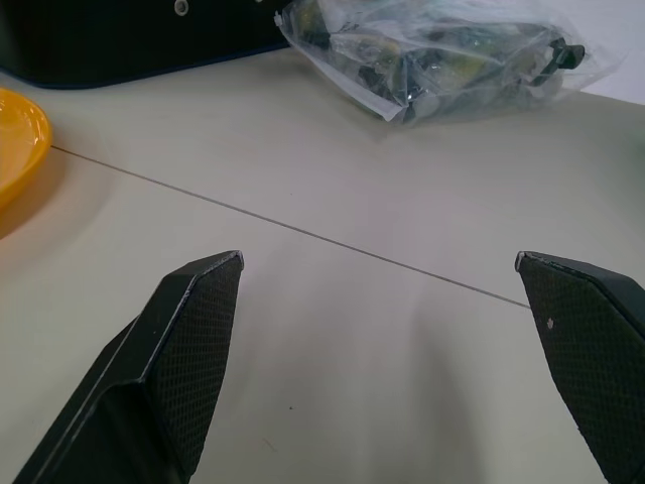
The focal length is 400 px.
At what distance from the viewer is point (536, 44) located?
0.363 m

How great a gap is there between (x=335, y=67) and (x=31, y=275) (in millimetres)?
291

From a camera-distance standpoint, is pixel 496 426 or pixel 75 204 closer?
pixel 496 426

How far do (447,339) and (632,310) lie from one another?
0.338ft

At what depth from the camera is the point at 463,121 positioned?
1.204 ft

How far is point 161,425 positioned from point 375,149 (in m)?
0.271

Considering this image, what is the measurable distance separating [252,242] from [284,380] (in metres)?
0.080

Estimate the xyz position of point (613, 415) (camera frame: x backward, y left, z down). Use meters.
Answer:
(-0.067, -0.050, 0.030)

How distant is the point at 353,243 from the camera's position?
20.8 cm

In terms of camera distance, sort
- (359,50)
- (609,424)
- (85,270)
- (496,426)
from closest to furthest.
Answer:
1. (609,424)
2. (496,426)
3. (85,270)
4. (359,50)

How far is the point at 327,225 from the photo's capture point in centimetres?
21.7

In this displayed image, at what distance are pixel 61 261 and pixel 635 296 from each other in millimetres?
195

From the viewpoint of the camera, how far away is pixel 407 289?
0.607 feet

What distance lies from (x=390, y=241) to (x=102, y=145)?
188 millimetres

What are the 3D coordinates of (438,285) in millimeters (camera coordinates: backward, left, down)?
(-190, -58, 21)

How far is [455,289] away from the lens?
189 mm

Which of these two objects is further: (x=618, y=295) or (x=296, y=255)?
(x=296, y=255)

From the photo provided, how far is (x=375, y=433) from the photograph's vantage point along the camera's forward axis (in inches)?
5.04

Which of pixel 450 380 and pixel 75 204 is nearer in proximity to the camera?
pixel 450 380

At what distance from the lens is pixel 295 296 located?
0.560 feet

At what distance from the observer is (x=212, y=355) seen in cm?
8.0

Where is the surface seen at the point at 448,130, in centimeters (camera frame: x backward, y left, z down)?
(-34.7, -11.5, -9.7)

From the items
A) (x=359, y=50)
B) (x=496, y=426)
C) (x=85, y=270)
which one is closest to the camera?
(x=496, y=426)
